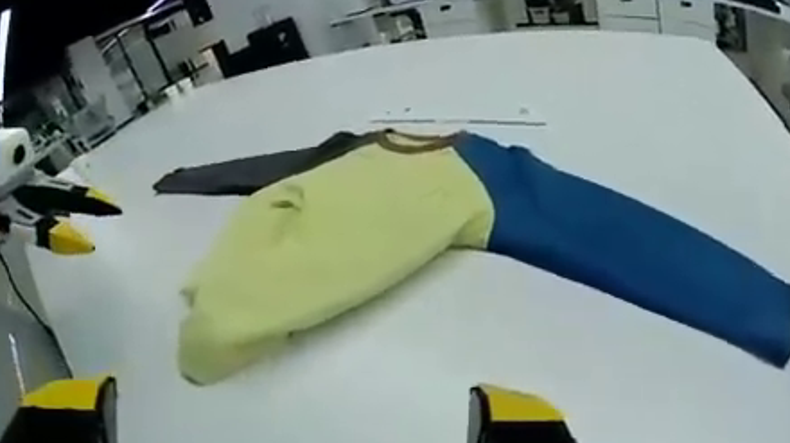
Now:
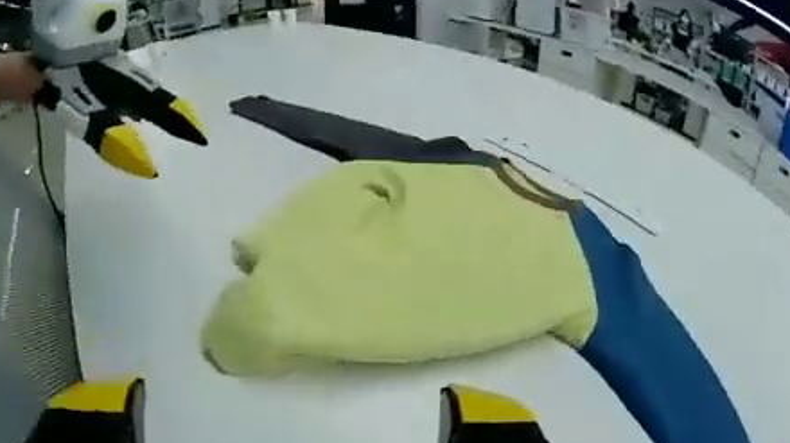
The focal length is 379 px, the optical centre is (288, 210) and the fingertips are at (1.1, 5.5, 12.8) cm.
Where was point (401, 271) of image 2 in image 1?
[314, 256]
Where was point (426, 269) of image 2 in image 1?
[334, 246]
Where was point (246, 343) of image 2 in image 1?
[207, 353]
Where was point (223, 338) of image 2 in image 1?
[193, 360]
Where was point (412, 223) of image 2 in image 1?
[316, 216]
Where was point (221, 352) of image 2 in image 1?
[195, 371]
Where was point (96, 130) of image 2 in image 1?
[42, 234]
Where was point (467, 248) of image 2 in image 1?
[365, 214]
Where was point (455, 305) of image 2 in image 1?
[363, 261]
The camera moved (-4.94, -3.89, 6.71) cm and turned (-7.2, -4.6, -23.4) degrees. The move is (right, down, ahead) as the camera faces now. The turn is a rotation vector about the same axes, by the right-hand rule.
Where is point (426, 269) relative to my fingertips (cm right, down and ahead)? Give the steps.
Match in image 1: (334, 246)
Lens distortion: too large to triangulate
Depth by eye ≈ 29.4 cm
Right of the camera ≈ 11.3 cm
Down from the camera ≈ 4.9 cm
Offset = (right, down, depth) - fingertips = (11.3, 4.9, 29.4) - (1.1, 5.5, 12.8) = (10.2, -0.6, 16.6) cm
Between the fingers? no
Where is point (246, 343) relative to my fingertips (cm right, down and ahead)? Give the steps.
Match in image 1: (207, 353)
Lens distortion: small
With the camera's turn undone = (207, 353) rotated by (7.2, 4.6, 23.4) degrees = (202, 265)
Shift in y = 265 - 343 = -78 px
Pixels from centre = 265 - 210 = 55 px
Depth = (focal length × move down - pixels from centre × move ahead) / shift = (379 × (-3.89) - 55 × 6.71) / (-78) = (-1474.31 - 369.05) / (-78) = -1843.36 / (-78) = 23.6 cm
Right of the camera ≈ -2.7 cm
Down from the camera ≈ 8.7 cm
Offset = (right, down, depth) - fingertips = (-2.7, 8.7, 23.6) - (1.1, 5.5, 12.8) = (-3.8, 3.2, 10.8) cm
Between the fingers? no
